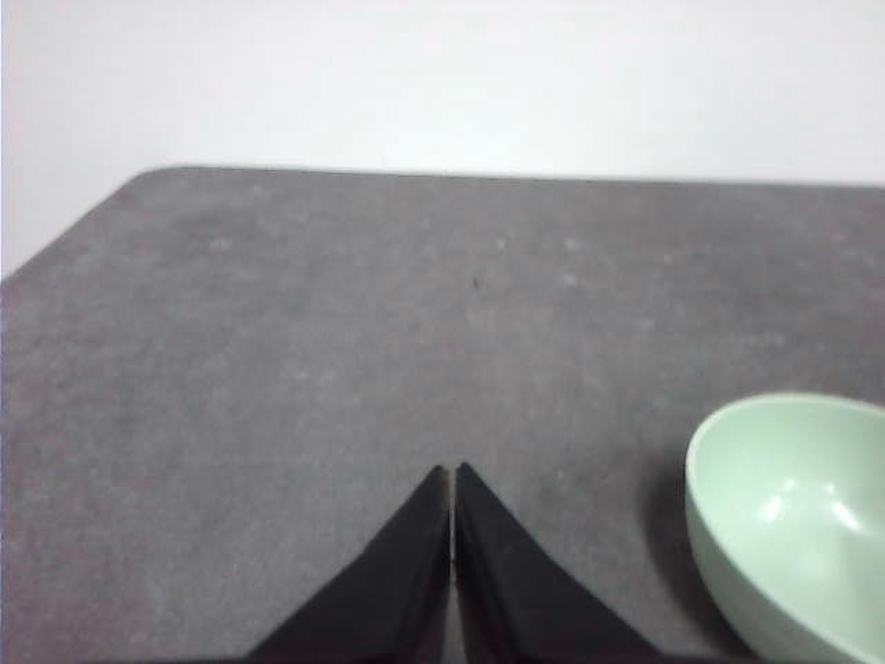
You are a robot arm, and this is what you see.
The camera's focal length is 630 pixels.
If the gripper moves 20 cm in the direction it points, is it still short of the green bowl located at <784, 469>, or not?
No.

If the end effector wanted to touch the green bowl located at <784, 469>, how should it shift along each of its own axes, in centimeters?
In the end effector's own frame, reaching the green bowl located at <784, 469> takes a move of 14.6 cm to the right, 8.4 cm down and 13.7 cm forward.

